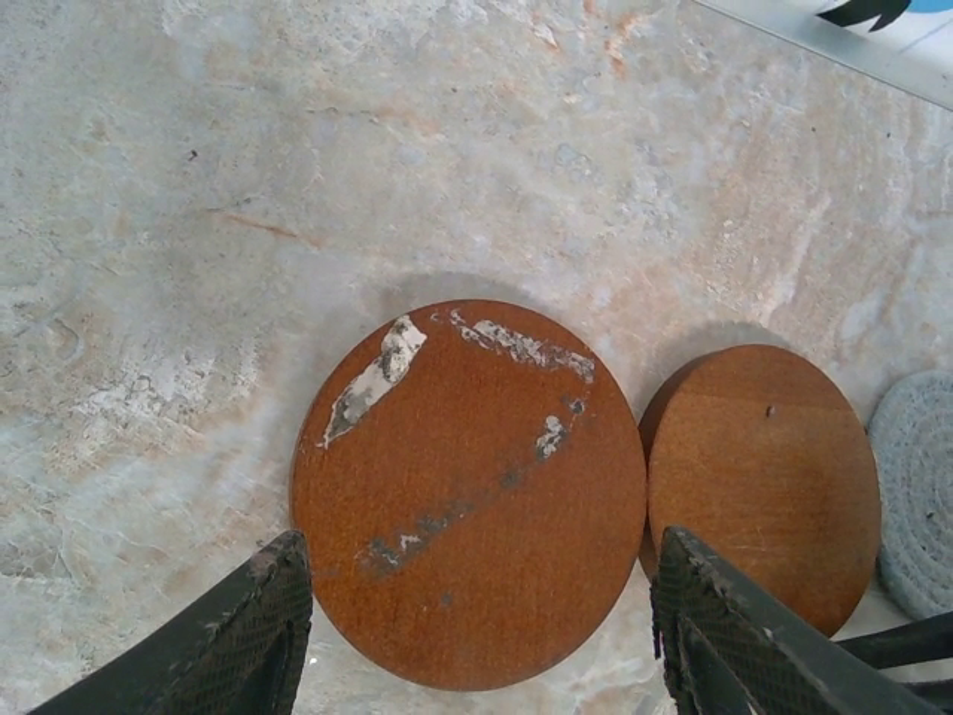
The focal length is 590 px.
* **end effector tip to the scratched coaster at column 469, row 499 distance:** 2.7 inches
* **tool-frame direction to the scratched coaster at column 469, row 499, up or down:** down
